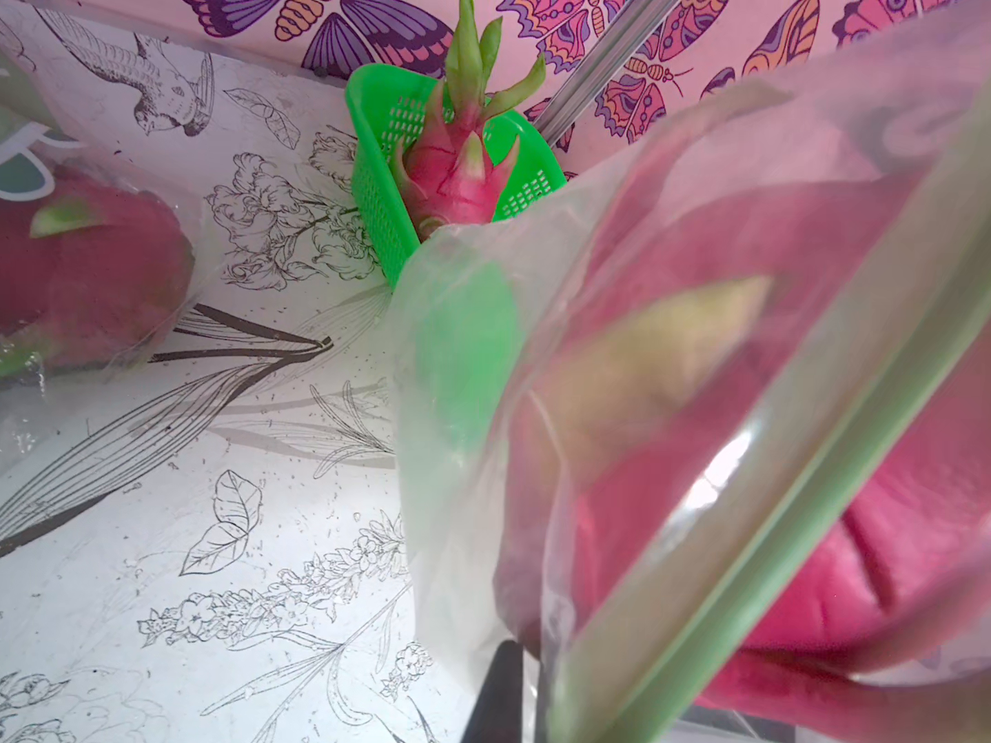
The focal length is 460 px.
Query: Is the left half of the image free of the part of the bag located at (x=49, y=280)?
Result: No.
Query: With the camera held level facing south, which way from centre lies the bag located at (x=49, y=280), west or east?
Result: East.
